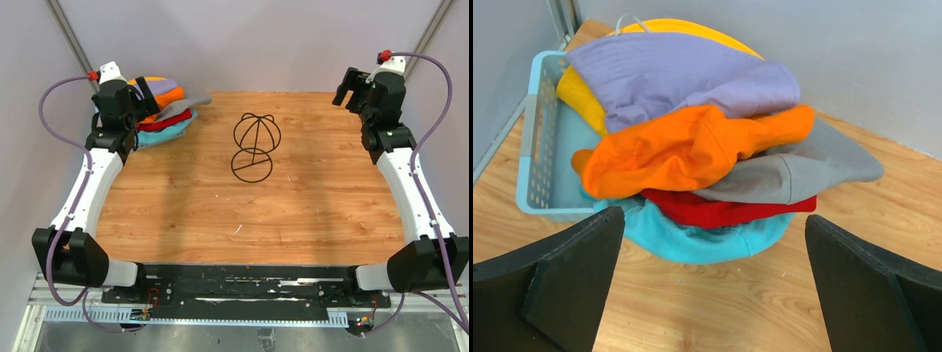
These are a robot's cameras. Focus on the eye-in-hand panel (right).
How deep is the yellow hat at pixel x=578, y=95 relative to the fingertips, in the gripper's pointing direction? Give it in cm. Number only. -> 26.8
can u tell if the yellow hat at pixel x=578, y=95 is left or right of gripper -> left
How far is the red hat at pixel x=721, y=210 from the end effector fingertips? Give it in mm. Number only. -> 167
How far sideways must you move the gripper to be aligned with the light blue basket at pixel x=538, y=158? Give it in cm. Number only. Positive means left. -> 20.8
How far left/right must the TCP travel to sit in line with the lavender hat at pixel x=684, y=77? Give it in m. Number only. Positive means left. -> 0.045
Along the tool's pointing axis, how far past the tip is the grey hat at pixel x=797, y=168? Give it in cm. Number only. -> 12.7
